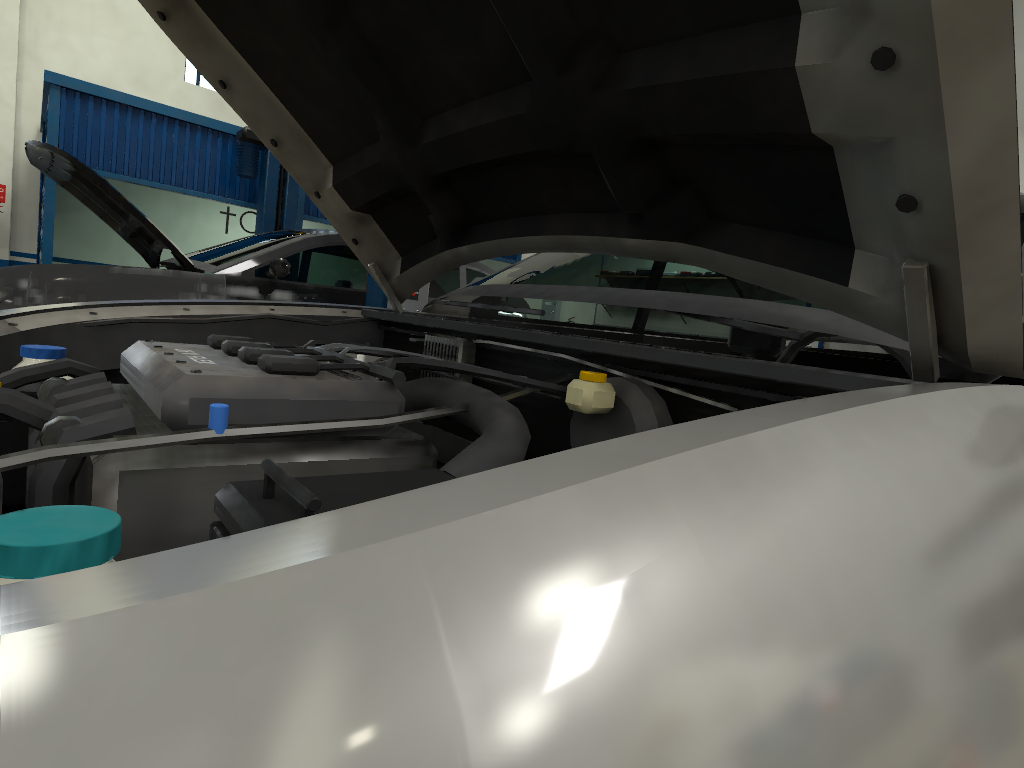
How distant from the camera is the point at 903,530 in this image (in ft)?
1.11

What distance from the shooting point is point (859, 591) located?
0.945 feet

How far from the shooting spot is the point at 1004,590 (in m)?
0.40

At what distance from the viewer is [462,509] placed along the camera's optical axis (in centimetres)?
21.8

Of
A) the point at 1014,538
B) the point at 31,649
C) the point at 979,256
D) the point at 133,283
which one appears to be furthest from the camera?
the point at 133,283

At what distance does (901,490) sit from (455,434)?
1203 mm

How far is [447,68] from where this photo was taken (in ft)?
3.46

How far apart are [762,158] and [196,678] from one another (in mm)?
839

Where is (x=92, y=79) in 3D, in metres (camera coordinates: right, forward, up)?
(-5.279, 7.446, 3.832)

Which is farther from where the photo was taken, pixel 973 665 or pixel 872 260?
pixel 872 260

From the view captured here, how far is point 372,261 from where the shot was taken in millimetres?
1760

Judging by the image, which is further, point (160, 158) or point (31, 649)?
point (160, 158)

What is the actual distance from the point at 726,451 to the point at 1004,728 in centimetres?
26.8

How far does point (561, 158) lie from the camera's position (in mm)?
1054

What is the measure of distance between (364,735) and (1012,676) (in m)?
0.44

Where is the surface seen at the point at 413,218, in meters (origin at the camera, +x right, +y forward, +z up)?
(-0.258, 1.547, 0.433)

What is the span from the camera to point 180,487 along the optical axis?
63.4 centimetres

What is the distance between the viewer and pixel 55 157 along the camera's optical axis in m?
3.78

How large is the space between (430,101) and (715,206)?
604mm

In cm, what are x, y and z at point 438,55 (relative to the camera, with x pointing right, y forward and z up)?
(-13.0, 104.3, 57.9)

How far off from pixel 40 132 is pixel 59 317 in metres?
8.09

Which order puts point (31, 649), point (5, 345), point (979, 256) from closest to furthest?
point (31, 649), point (979, 256), point (5, 345)
